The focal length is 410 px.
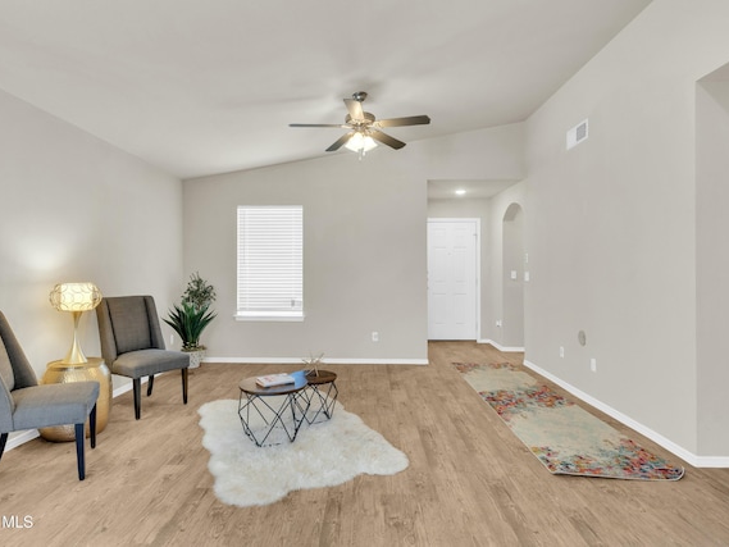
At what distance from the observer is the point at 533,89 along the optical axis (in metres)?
4.45

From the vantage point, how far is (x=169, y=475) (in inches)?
100

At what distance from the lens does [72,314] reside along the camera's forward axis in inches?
135

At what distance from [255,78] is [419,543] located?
3.29m

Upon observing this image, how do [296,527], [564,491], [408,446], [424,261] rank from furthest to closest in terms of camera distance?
[424,261]
[408,446]
[564,491]
[296,527]

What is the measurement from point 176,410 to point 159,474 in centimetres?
129

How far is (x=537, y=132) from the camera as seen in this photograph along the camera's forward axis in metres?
5.16

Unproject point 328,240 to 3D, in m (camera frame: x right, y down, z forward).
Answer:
(-0.50, -0.46, 5.66)

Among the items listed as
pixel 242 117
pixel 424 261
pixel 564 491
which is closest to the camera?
pixel 564 491

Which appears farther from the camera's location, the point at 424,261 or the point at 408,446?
the point at 424,261

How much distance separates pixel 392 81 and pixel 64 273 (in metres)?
3.33

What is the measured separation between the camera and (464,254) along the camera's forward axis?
7.24 meters

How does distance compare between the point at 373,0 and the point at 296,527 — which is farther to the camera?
the point at 373,0

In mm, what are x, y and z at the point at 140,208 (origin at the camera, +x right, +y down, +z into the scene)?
(-2583, -751, 4638)

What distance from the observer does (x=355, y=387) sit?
178 inches

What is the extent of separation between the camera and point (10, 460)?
274cm

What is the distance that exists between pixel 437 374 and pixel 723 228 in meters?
3.17

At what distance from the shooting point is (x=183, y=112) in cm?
355

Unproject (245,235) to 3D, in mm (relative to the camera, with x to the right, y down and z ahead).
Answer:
(-1693, -544, 5752)

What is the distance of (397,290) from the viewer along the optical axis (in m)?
5.62

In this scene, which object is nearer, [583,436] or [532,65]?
[583,436]

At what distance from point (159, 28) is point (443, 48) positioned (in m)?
2.05

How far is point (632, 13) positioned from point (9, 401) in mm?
5013
